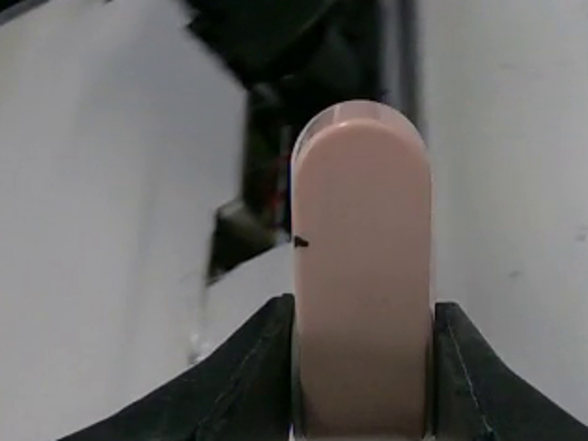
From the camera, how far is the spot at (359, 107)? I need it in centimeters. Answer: It's about 11.5 centimeters away.
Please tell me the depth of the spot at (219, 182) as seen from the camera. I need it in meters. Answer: About 0.534 meters.
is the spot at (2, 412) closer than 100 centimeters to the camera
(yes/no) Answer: Yes
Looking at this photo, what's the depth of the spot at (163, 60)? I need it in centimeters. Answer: I'd say 65.0 centimeters.
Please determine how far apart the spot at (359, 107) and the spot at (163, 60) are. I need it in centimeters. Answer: That's roughly 56.1 centimeters.
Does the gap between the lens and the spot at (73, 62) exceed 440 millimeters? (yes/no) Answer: Yes
